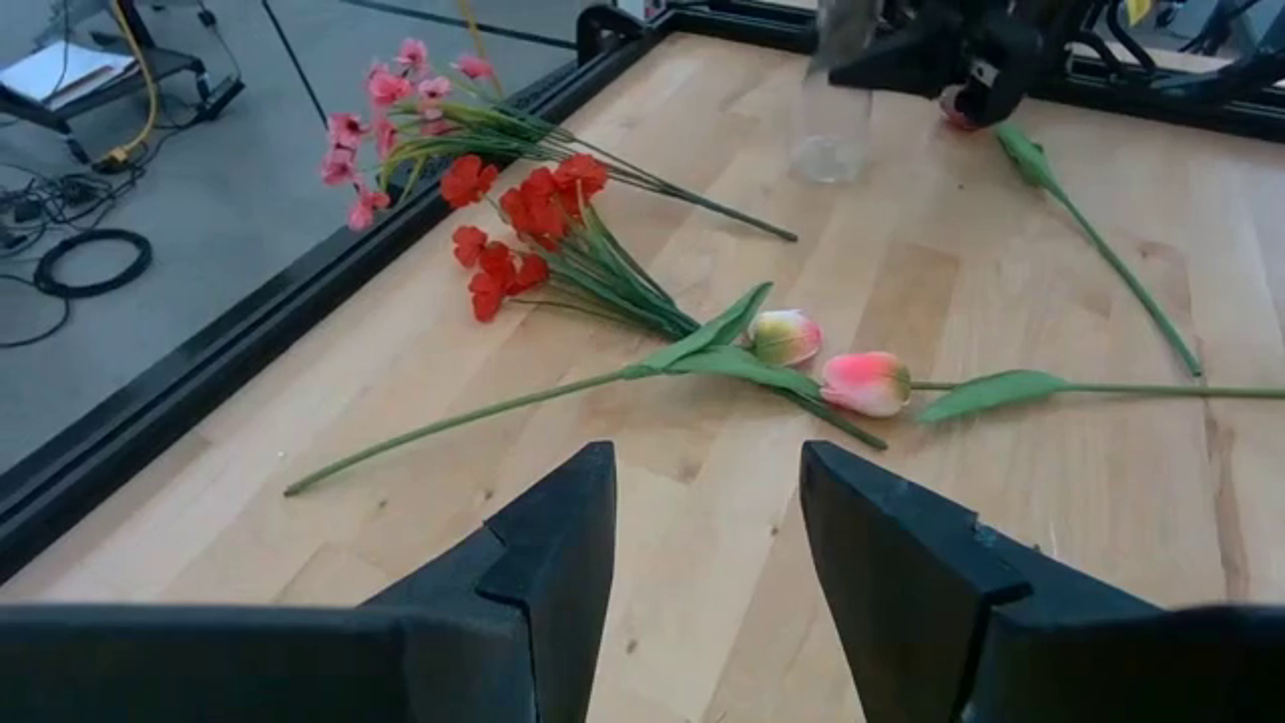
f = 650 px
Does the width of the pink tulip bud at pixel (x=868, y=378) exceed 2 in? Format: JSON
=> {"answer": false}
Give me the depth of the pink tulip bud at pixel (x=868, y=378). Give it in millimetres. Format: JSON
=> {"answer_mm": 334}
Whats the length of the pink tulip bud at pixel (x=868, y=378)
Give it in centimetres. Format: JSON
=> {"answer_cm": 4.5}
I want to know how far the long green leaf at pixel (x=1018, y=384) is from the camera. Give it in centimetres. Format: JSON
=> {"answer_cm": 35.4}
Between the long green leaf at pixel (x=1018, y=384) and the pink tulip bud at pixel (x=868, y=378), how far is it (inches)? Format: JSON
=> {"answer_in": 3.6}
